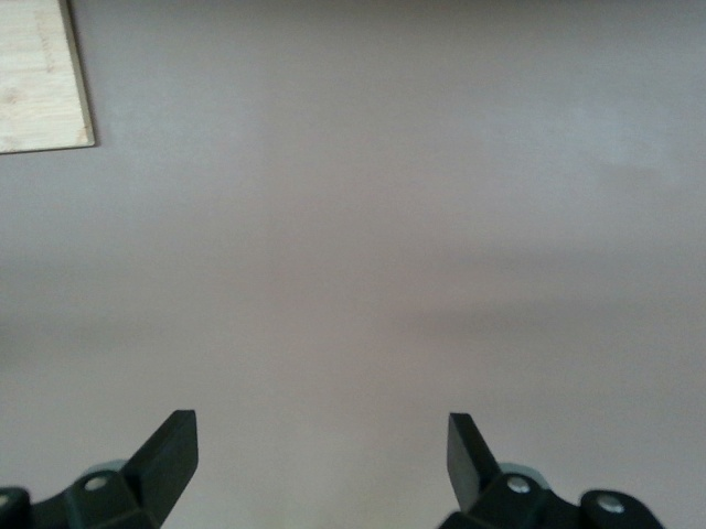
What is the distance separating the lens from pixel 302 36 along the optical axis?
539mm

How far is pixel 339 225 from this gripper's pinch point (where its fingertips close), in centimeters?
44.5

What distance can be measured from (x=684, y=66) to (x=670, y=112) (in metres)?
0.06

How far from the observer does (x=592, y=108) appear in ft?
1.88

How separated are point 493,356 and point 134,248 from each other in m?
0.54

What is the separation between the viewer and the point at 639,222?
0.61m

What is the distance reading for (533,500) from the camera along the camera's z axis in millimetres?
98

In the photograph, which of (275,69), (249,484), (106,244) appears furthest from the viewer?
(249,484)

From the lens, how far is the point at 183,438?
5.48 inches

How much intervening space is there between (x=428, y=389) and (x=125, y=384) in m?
0.46

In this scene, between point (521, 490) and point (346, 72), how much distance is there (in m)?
0.55

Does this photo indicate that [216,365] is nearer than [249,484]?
Yes

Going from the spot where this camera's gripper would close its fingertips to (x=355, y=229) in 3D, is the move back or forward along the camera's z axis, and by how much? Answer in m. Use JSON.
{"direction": "forward", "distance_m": 0.432}

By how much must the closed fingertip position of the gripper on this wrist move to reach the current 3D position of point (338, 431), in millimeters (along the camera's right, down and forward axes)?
(-17, 198, 499)

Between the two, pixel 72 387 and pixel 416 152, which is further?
pixel 72 387

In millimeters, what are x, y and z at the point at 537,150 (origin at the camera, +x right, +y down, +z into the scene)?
(249, -159, 581)

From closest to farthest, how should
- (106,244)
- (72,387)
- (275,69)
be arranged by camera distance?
(275,69) < (106,244) < (72,387)

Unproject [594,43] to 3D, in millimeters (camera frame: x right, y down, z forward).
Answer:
(312, -292, 554)

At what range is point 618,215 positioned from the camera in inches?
23.84

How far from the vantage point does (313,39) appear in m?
0.54

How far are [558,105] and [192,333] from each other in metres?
0.60

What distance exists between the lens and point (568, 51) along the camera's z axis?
1.819ft

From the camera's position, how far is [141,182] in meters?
0.57

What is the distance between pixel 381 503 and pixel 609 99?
695mm

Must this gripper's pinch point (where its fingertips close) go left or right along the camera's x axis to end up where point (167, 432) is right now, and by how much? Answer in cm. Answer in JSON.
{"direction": "left", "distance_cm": 4.7}

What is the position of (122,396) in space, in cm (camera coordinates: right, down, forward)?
(-35.0, 19.6, 63.6)

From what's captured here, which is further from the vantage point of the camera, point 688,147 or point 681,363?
point 681,363
